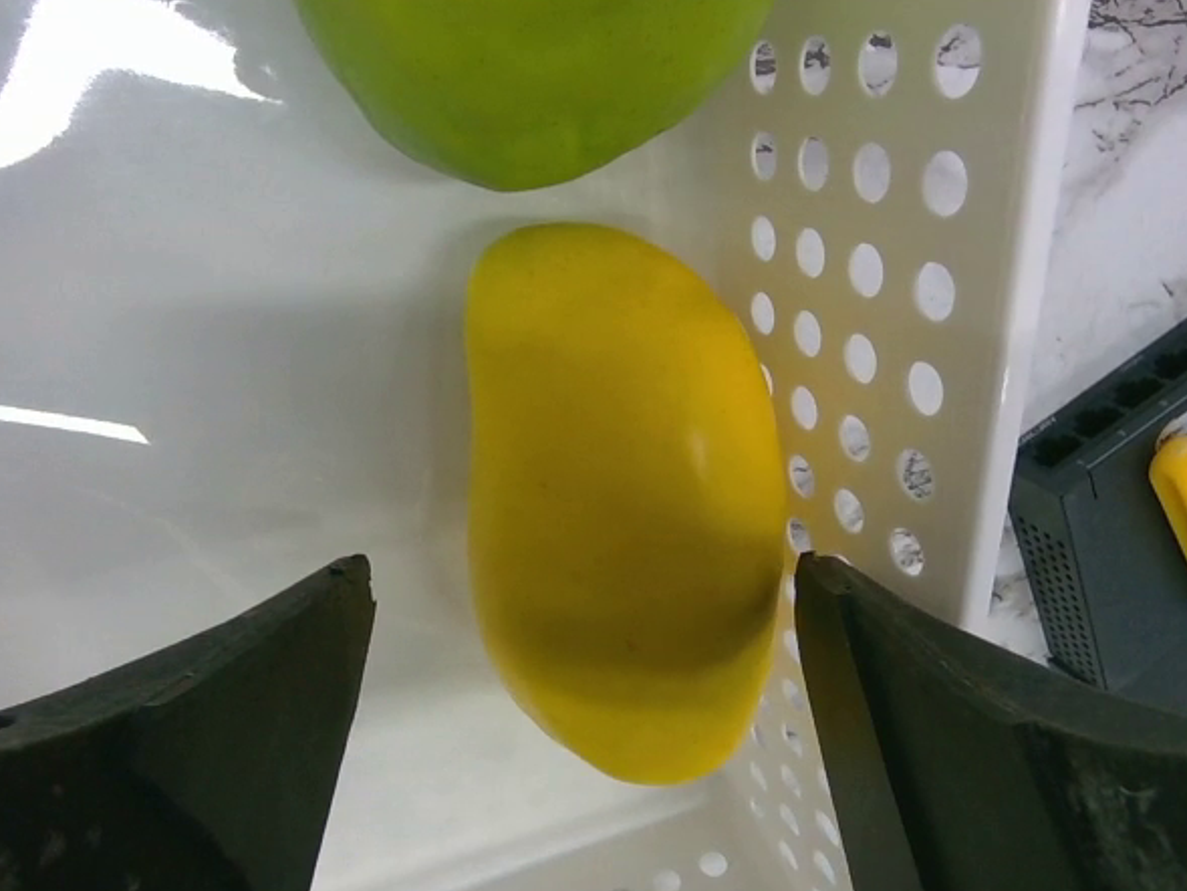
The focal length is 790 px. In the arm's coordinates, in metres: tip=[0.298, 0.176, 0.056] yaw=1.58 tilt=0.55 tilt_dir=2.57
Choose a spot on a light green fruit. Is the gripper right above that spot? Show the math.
Light green fruit: at (522, 69)
Spot straight below the gripper: (587, 579)
Offset right in the picture ≈ -0.012 m
Offset up in the picture ≈ 0.084 m
Picture right, in the arm's axes = (cos(yaw), sin(yaw)) = (cos(1.58), sin(1.58)) = (-0.009, 1.000)
Picture up, in the arm's axes = (-sin(yaw), cos(yaw)) = (-1.000, -0.009)
Move = offset right × picture right + offset up × picture up = -0.012 × (-0.009, 1.000) + 0.084 × (-1.000, -0.009) = (-0.084, -0.013) m
Target = tip + move = (0.298, 0.176) + (-0.084, -0.013) = (0.214, 0.163) m
Distance to move = √((-0.084)² + (-0.013)²) = 0.085 m
Lined up (within 0.02 m)? 0.085 ≥ 0.02, so no
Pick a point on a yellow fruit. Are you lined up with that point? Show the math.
Yellow fruit: at (625, 511)
Spot straight below the gripper: (587, 579)
Offset right in the picture ≈ 0.004 m
Offset up in the picture ≈ 0.018 m
Picture right, in the arm's axes = (cos(yaw), sin(yaw)) = (cos(1.58), sin(1.58)) = (-0.009, 1.000)
Picture up, in the arm's axes = (-sin(yaw), cos(yaw)) = (-1.000, -0.009)
Move = offset right × picture right + offset up × picture up = 0.004 × (-0.009, 1.000) + 0.018 × (-1.000, -0.009) = (-0.018, 0.004) m
Target = tip + move = (0.298, 0.176) + (-0.018, 0.004) = (0.280, 0.180) m
Distance to move = √((-0.018)² + 0.004²) = 0.018 m
Lined up (within 0.02 m)? 0.018 < 0.02, so yes
